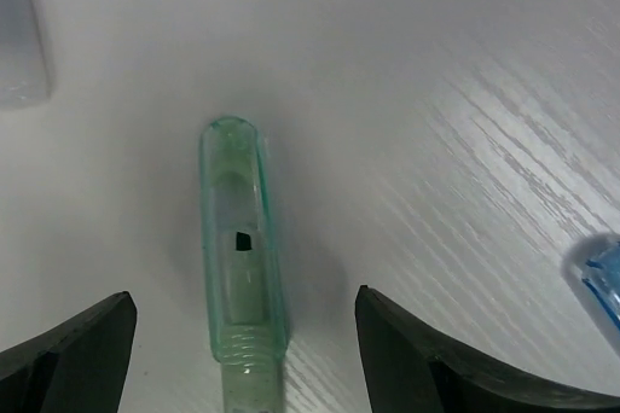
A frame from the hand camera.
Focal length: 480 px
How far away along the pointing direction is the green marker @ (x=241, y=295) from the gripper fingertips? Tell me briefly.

Looks like 0.8 centimetres.

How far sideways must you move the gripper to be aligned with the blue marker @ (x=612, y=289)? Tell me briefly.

Probably 11.0 centimetres to the right.

